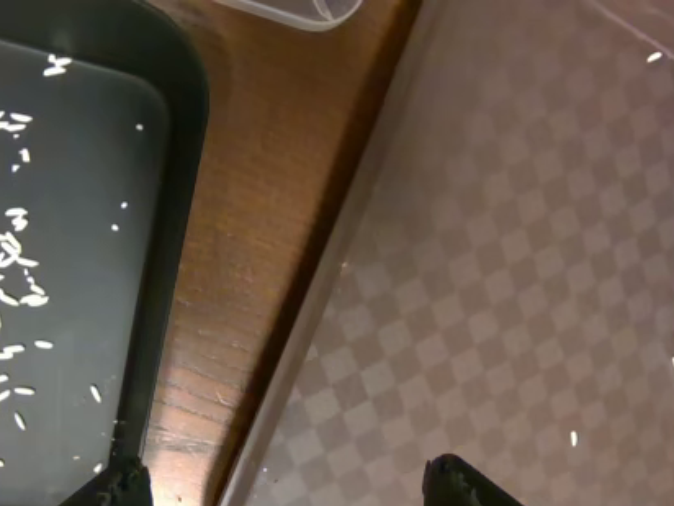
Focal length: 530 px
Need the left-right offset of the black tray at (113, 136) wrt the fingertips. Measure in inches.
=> 2.2 to the left
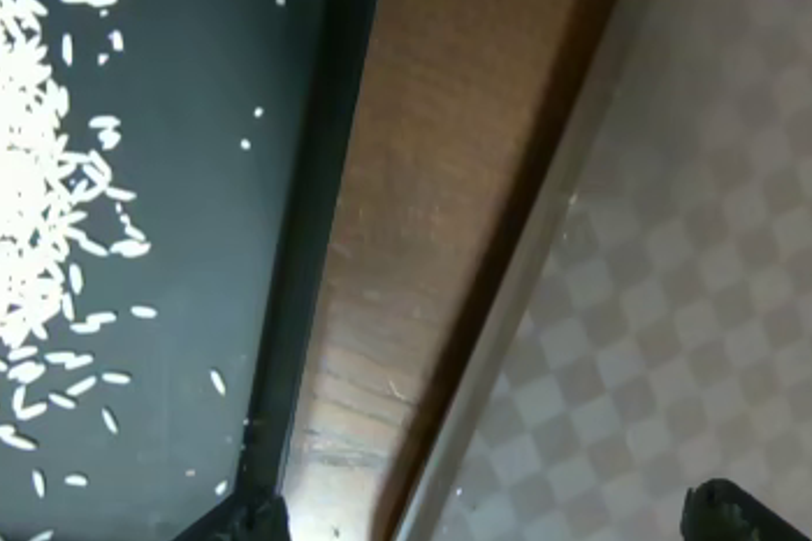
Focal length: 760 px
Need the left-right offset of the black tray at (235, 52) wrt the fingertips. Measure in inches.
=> 2.3 to the left
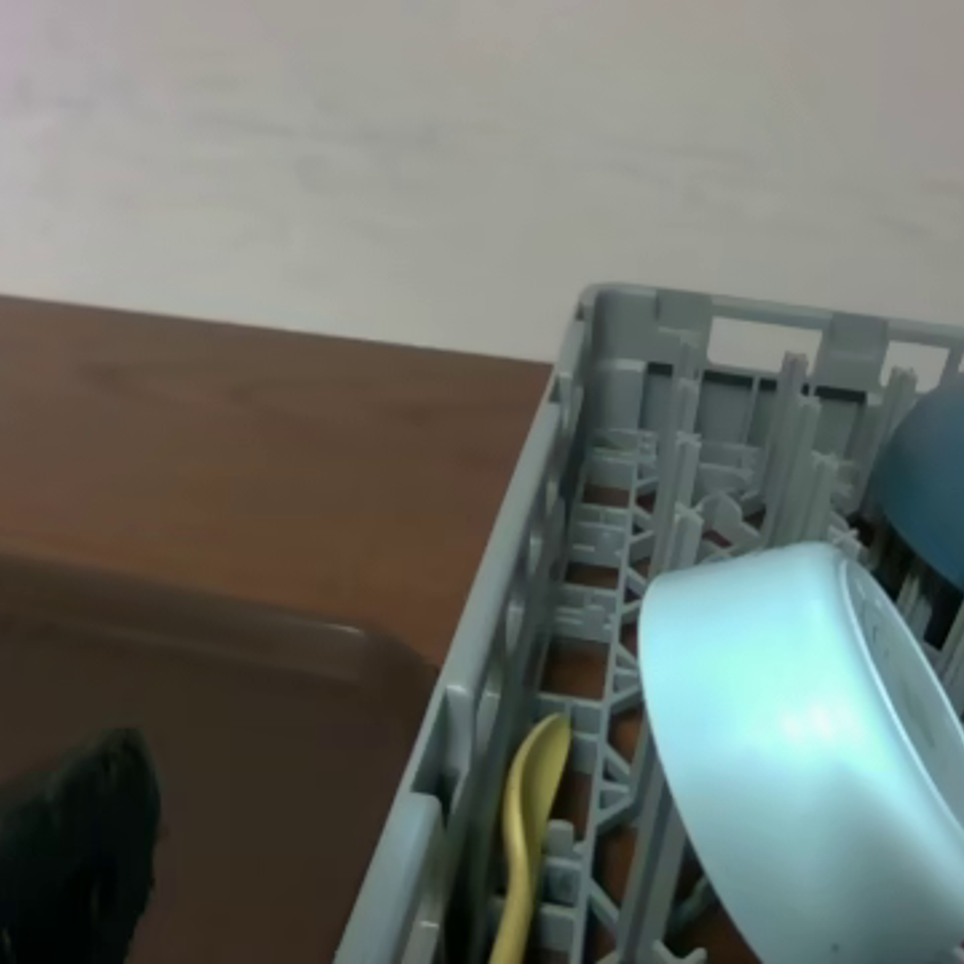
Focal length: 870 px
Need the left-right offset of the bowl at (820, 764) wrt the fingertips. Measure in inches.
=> 2.1 to the right
